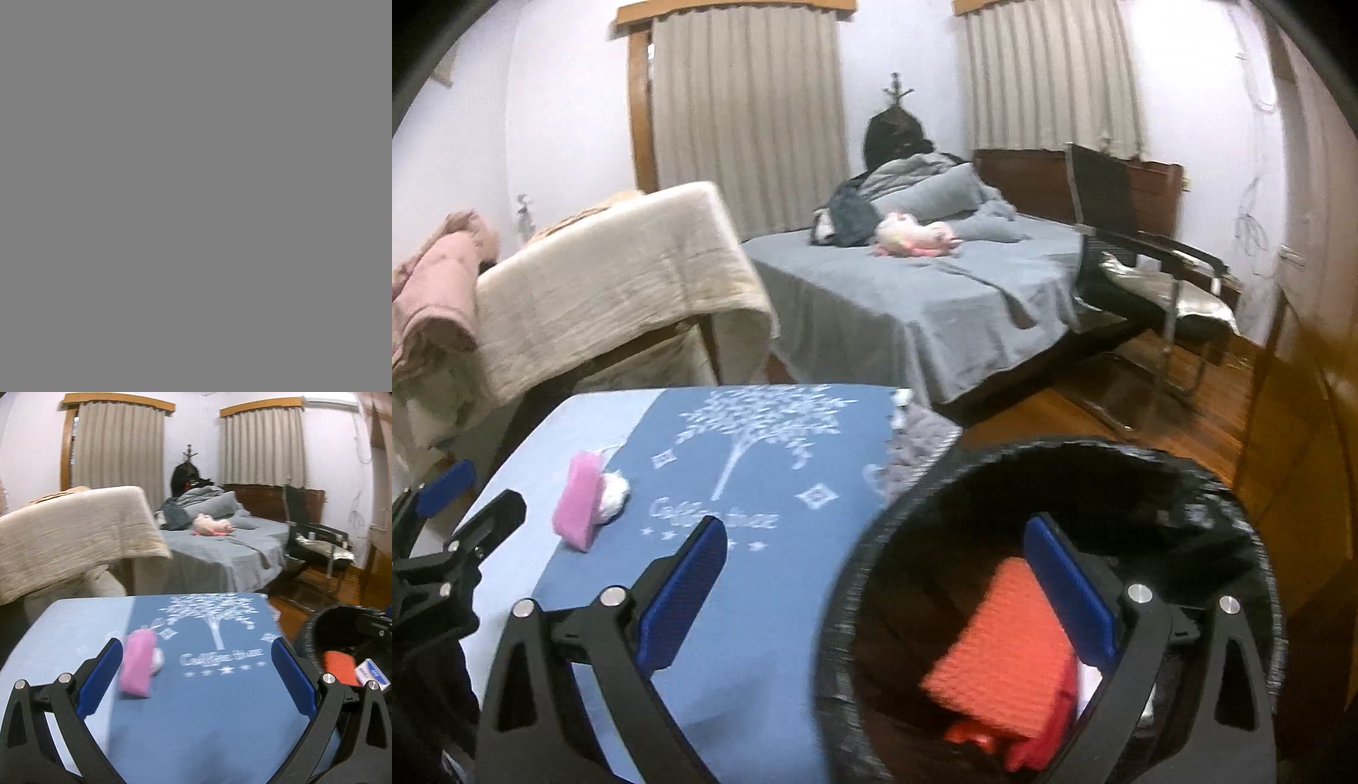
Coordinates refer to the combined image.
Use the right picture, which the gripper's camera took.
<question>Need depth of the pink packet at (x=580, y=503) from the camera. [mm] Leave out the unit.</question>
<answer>248</answer>
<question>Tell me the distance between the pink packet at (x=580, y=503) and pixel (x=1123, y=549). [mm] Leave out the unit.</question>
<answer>502</answer>
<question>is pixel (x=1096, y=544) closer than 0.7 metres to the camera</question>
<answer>yes</answer>
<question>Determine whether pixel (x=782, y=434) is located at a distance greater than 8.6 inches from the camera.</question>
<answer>yes</answer>
